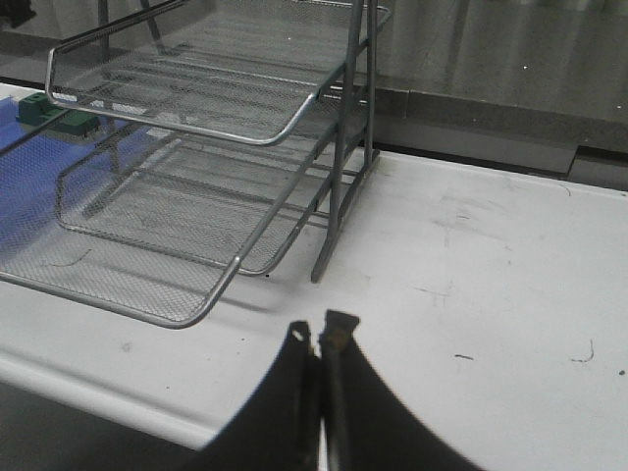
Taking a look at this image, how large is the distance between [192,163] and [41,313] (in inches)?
10.96

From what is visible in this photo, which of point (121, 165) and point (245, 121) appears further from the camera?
point (121, 165)

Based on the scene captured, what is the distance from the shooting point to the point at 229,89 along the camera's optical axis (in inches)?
18.66

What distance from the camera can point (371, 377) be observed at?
86 mm

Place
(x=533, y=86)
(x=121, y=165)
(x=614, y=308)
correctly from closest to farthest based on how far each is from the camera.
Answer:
(x=614, y=308) < (x=121, y=165) < (x=533, y=86)

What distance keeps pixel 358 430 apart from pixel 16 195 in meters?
0.56

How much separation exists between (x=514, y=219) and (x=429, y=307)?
0.650ft

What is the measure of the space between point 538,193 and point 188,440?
51.1 cm

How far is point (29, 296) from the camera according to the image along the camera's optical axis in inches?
17.96

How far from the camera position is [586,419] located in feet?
1.22

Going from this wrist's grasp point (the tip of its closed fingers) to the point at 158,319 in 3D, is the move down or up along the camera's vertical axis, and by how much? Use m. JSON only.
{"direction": "down", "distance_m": 0.030}

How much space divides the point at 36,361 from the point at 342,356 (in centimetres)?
39.3

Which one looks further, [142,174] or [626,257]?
[142,174]

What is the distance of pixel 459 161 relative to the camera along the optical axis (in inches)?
27.02

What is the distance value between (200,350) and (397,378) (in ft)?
0.55

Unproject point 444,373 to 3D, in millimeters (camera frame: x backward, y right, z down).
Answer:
(-402, 110, 123)

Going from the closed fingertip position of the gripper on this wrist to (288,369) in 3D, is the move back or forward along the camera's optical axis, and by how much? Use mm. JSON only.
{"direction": "back", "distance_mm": 29}

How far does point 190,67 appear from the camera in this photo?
520mm

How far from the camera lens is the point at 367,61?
0.53 metres

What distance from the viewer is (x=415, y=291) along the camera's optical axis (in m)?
0.48

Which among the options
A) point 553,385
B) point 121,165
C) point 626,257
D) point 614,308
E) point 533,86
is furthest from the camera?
point 533,86

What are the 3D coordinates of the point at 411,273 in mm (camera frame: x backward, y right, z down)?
(-501, 104, 51)

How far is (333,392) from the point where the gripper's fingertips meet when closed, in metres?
0.03

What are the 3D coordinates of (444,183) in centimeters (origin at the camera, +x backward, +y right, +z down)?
(-64.4, 17.7, -5.5)

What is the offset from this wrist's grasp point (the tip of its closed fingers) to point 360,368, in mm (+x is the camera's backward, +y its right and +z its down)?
(29, 6, -6)

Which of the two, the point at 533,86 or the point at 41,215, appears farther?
the point at 533,86

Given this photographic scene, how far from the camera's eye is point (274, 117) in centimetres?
42.4
